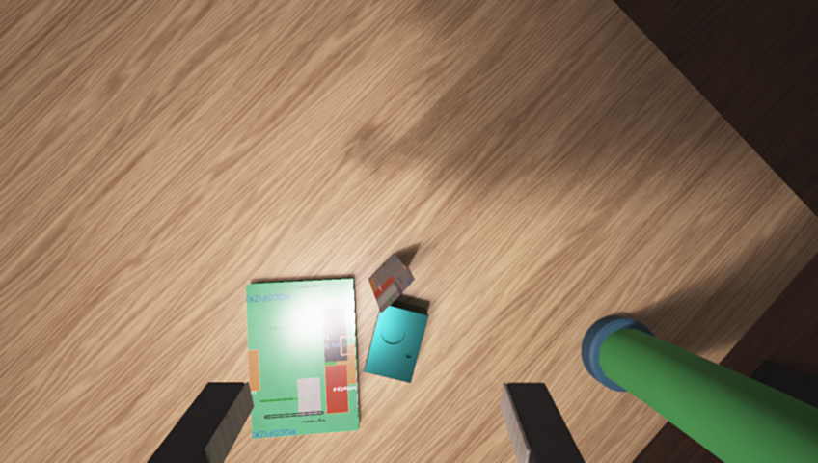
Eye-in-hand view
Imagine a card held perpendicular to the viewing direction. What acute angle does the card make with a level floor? 4 deg
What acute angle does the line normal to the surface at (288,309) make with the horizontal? 90 deg
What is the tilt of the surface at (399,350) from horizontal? 0 deg
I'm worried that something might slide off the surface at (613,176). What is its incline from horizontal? 0 deg
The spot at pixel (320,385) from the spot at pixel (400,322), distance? 122 mm
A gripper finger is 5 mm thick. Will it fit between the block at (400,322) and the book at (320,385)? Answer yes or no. yes
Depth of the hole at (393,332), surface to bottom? 3 mm
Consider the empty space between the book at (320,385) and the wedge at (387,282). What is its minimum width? 16 mm
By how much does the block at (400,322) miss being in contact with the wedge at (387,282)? 4 mm
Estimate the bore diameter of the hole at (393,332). 27 mm
